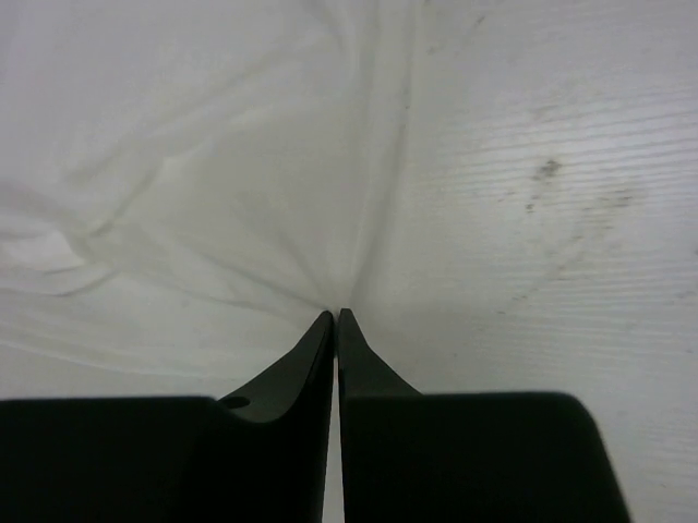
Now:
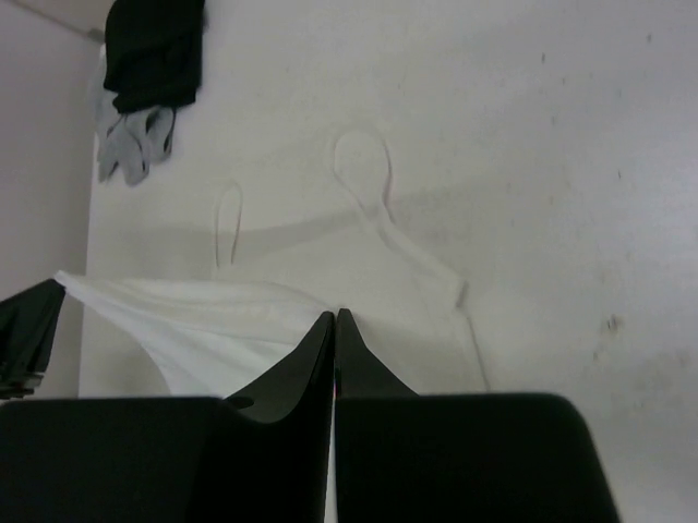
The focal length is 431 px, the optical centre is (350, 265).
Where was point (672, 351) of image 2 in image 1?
[614, 198]
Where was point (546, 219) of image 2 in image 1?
[477, 49]
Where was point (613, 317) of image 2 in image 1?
[553, 165]
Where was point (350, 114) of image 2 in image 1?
out of view
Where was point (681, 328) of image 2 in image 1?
[624, 171]
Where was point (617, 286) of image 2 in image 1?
[558, 127]
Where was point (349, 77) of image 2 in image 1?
out of view
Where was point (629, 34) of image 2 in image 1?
out of view
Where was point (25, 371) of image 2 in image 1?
out of view
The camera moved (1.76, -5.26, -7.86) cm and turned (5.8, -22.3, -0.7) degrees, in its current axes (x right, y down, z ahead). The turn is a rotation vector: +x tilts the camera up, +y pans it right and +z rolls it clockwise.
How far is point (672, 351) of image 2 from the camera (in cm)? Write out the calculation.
Match in image 1: (614, 198)
Lens distortion: small
Without the rotation = (614, 198) rotated by (-5.8, 22.3, 0.7) degrees = (932, 229)
Shift in x = 932 - 672 = 260 px
Pixels from centre = 932 - 350 = 582 px
Depth = (focal length × move right - pixels from centre × move ahead) / shift = (431 × 1.76 - 582 × (-7.86)) / 260 = (758.56 - (-4574.52)) / 260 = 5333.08 / 260 = 20.5 cm
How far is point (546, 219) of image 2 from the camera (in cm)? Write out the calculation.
Match in image 1: (477, 49)
Lens distortion: small
Without the rotation = (477, 49) rotated by (-5.8, 22.3, 0.7) degrees = (685, 64)
Shift in y = 64 - 219 = -155 px
Pixels from centre = 64 - 265 = -201 px
Depth = (focal length × move down - pixels from centre × move ahead) / shift = (431 × (-5.26) - (-201) × (-7.86)) / (-155) = (-2267.06 - 1579.86) / (-155) = -3846.92 / (-155) = 24.8 cm
